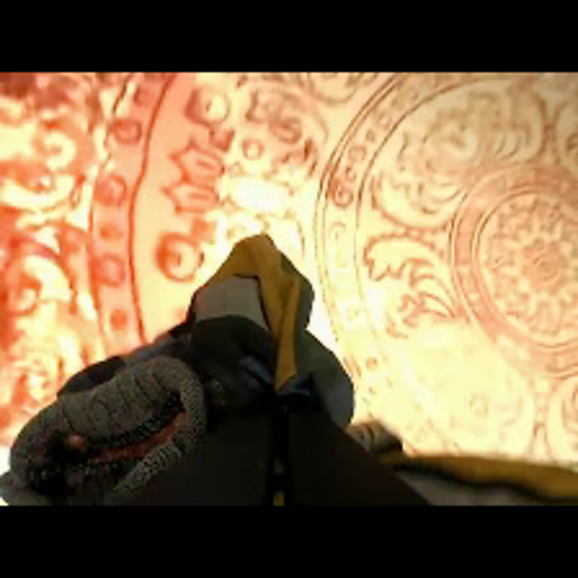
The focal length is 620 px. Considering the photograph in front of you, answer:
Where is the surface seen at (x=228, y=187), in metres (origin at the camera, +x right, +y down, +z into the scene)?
(-0.029, -0.078, 0.431)

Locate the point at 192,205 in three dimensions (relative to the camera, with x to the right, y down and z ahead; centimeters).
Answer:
(-5.3, -6.4, 42.2)

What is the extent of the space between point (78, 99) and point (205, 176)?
96 mm

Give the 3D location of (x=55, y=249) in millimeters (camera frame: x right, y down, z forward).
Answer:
(-135, -32, 391)

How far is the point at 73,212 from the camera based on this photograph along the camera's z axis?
1.301ft

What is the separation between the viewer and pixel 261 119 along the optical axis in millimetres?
444

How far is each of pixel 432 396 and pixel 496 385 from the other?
59 mm

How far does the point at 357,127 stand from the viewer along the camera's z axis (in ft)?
1.544

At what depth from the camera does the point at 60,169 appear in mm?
397

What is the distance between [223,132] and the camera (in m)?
0.434

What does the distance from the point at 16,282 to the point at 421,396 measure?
293mm

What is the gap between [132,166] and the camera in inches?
16.22

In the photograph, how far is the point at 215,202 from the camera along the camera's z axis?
0.427 metres

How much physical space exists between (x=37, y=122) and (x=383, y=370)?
29.1 centimetres

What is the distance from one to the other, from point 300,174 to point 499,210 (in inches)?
6.83

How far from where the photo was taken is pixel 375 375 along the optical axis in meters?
0.454

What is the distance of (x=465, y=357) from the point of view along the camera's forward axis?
48.0 centimetres

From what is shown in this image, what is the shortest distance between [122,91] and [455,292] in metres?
0.286
